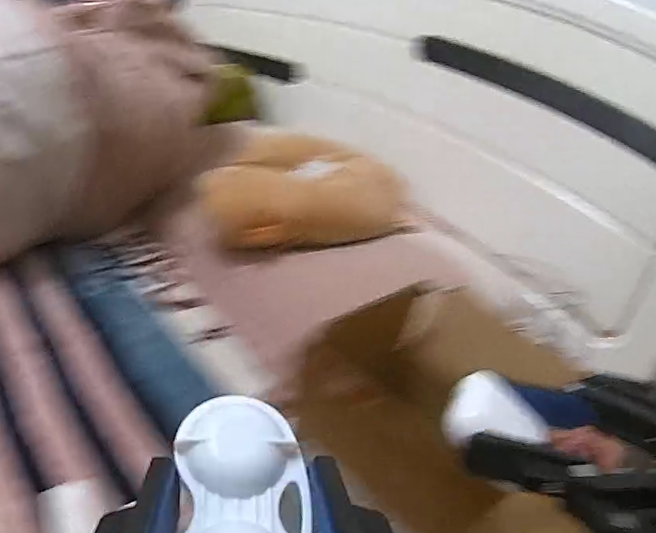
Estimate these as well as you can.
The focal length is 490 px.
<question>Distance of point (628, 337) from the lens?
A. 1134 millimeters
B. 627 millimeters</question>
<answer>B</answer>
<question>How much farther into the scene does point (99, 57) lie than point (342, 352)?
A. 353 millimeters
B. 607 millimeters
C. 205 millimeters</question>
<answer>C</answer>
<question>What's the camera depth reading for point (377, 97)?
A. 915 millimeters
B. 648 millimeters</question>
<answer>A</answer>
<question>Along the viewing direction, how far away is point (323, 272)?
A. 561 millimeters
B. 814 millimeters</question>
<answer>A</answer>
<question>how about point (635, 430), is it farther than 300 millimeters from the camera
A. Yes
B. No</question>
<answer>B</answer>
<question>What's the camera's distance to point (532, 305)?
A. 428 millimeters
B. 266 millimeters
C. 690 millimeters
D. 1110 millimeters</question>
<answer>C</answer>
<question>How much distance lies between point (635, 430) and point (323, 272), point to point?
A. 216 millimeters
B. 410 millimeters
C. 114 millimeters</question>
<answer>B</answer>
